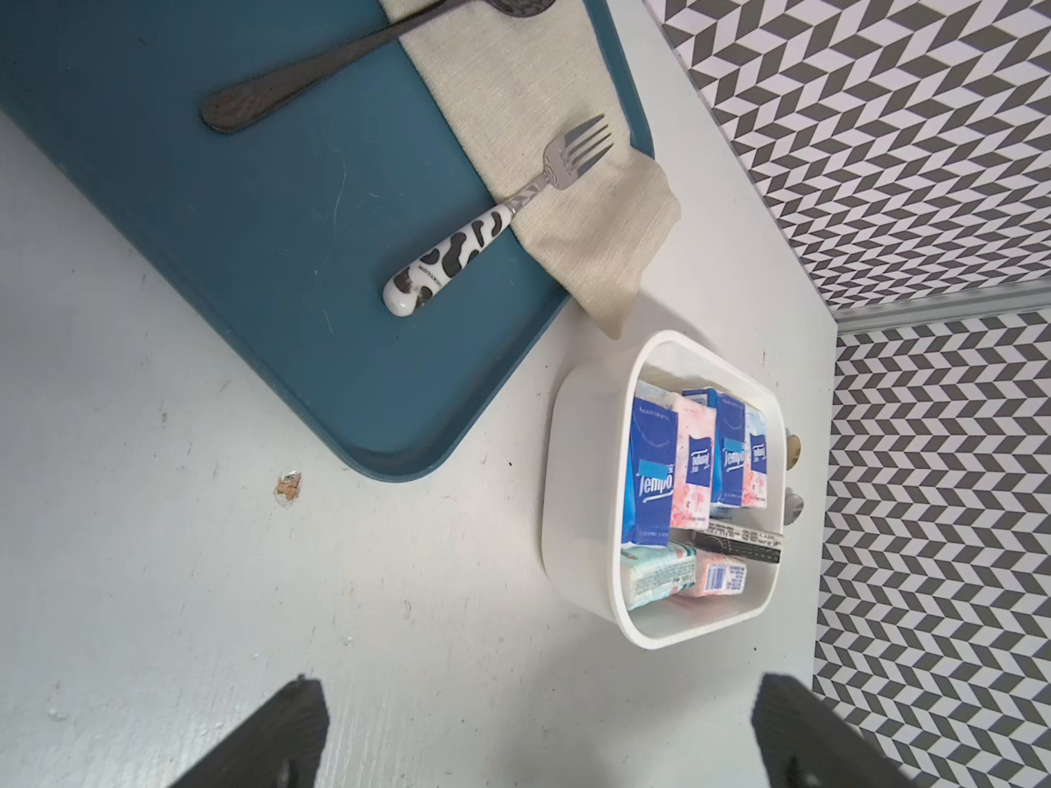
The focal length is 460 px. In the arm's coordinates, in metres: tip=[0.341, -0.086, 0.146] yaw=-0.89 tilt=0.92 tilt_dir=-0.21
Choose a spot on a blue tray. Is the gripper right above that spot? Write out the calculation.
Blue tray: pixel (278, 218)
Where the gripper would land: (279, 567)
Error right in the picture ~ -0.006 m
Error up in the picture ~ 0.129 m
Picture right, in the arm's axes = (cos(yaw), sin(yaw)) = (cos(-0.89), sin(-0.89)) = (0.629, -0.777)
Picture up, in the arm's axes = (-sin(yaw), cos(yaw)) = (0.777, 0.629)
Move = error right * picture right + error up * picture up = -0.006 * (0.629, -0.777) + 0.129 * (0.777, 0.629) = (0.096, 0.086) m
Goal = tip + move = (0.341, -0.086) + (0.096, 0.086) = (0.437, 0.000) m
Distance to move = sqrt(0.096**2 + 0.086**2) = 0.129 m
Lined up (within 0.02 m)? 0.129 >= 0.02, so no
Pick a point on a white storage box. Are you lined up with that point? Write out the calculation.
White storage box: pixel (591, 411)
Where the gripper would land: (279, 567)
Error right in the picture ~ 0.145 m
Error up in the picture ~ 0.063 m
Picture right, in the arm's axes = (cos(yaw), sin(yaw)) = (cos(-0.89), sin(-0.89)) = (0.629, -0.777)
Picture up, in the arm's axes = (-sin(yaw), cos(yaw)) = (0.777, 0.629)
Move = error right * picture right + error up * picture up = 0.145 * (0.629, -0.777) + 0.063 * (0.777, 0.629) = (0.140, -0.073) m
Goal = tip + move = (0.341, -0.086) + (0.140, -0.073) = (0.481, -0.159) m
Distance to move = sqrt(0.140**2 + (-0.073)**2) = 0.158 m
Lined up (within 0.02 m)? 0.158 >= 0.02, so no
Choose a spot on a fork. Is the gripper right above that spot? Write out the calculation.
Fork: pixel (578, 149)
Where the gripper would land: (279, 567)
Error right in the picture ~ 0.155 m
Error up in the picture ~ 0.213 m
Picture right, in the arm's axes = (cos(yaw), sin(yaw)) = (cos(-0.89), sin(-0.89)) = (0.629, -0.777)
Picture up, in the arm's axes = (-sin(yaw), cos(yaw)) = (0.777, 0.629)
Move = error right * picture right + error up * picture up = 0.155 * (0.629, -0.777) + 0.213 * (0.777, 0.629) = (0.263, 0.014) m
Goal = tip + move = (0.341, -0.086) + (0.263, 0.014) = (0.604, -0.072) m
Distance to move = sqrt(0.263**2 + 0.014**2) = 0.263 m
Lined up (within 0.02 m)? 0.263 >= 0.02, so no
